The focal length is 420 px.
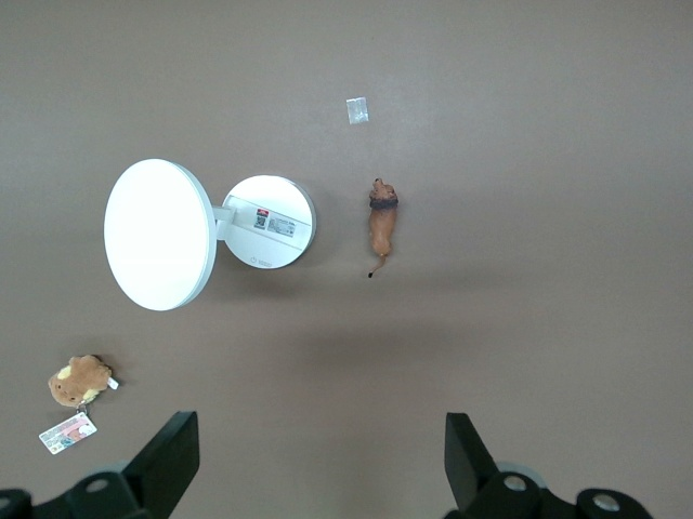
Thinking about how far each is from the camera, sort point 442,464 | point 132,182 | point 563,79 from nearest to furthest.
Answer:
point 132,182, point 563,79, point 442,464

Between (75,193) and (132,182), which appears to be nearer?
(132,182)

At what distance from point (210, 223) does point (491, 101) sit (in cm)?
38.7

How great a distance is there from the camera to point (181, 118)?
54.3cm

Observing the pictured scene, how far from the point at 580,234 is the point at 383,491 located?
1.505 feet

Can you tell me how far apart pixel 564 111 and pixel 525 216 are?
5.30 inches

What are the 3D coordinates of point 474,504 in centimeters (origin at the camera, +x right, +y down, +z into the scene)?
(2.9, 5.6, 9.7)

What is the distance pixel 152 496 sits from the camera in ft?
0.380

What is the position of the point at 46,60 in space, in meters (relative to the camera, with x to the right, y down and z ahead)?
(-0.394, -0.265, 0.541)

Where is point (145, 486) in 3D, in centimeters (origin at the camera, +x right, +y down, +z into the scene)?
(-5.6, 6.1, 11.3)

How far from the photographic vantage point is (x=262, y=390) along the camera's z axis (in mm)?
604

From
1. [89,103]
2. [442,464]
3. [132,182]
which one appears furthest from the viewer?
[442,464]

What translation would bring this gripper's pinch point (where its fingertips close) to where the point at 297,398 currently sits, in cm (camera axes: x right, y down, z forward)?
(-6.5, 13.1, 43.8)

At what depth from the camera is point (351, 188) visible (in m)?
0.545

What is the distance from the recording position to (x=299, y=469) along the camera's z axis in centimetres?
62.3

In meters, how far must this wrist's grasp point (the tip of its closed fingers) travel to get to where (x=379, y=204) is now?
0.344

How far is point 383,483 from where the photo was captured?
2.029 feet

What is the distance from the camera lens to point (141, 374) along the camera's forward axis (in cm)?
61.3

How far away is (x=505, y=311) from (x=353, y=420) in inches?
10.32

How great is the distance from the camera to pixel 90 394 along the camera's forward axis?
59.4 cm

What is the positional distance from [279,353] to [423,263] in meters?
0.237

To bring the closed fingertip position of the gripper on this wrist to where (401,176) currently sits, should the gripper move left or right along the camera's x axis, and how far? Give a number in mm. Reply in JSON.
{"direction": "right", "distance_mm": 76}

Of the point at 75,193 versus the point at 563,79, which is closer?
the point at 563,79

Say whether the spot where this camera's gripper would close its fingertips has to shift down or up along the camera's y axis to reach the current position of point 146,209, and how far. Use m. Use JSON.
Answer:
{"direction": "up", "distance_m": 0.105}

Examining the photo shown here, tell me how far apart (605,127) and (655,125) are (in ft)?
0.193

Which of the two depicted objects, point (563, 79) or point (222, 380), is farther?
point (222, 380)

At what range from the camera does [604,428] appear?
1.905 feet
